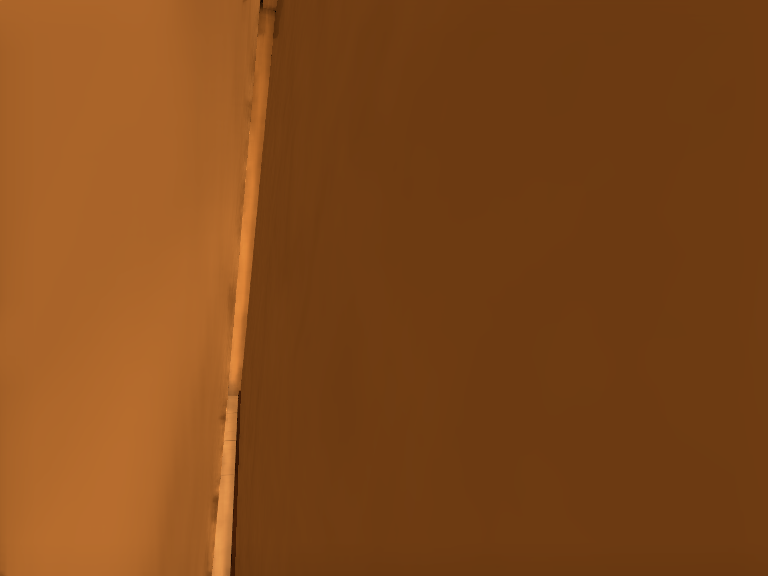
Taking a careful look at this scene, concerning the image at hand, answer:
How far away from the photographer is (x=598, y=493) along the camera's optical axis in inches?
4.60

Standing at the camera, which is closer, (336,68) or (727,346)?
(727,346)

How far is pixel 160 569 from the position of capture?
0.084 m

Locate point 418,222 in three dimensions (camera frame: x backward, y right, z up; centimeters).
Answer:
(-25.2, 2.3, 4.4)

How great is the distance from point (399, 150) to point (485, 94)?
111 millimetres

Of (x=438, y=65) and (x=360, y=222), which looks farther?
(x=360, y=222)

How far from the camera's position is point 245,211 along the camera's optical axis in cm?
339.5

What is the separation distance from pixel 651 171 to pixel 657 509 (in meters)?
0.093

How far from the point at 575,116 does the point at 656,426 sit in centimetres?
10.6

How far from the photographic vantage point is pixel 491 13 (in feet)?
0.628

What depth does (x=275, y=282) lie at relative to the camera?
1187 mm

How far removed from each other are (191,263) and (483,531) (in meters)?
0.163

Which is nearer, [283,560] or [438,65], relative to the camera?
[438,65]

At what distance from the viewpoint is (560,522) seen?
0.129 m

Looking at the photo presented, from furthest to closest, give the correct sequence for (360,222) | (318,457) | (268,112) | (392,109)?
(268,112) > (318,457) > (360,222) > (392,109)

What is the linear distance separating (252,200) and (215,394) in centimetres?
333.7

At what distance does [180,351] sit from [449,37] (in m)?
0.238

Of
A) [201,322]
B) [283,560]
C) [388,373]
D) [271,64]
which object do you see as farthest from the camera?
[271,64]

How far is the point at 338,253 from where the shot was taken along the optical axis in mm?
452

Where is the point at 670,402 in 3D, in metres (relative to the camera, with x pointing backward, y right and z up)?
(-0.100, 0.076, -0.030)

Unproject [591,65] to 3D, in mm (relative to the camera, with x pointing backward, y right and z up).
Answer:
(-132, 72, 78)

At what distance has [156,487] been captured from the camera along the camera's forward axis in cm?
7.0

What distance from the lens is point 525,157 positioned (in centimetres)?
16.0
